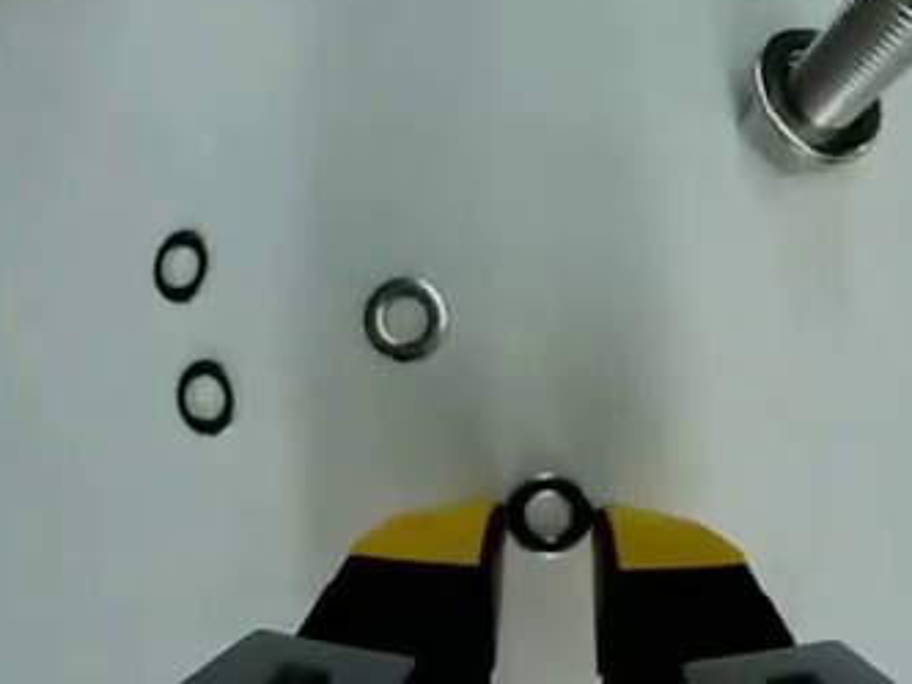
Question: If a tracker's offset is estimated x minus true x (rightward positive), and it put the estimate on the small washer near (407,287) when the truth was the large bolt near (817,81), is the offset negative or positive?
Answer: negative

Question: Suppose the large bolt near (817,81) is to be moved into the small washer near (407,287)'s column of the photo. Is the needed shift toward the right?
Answer: no

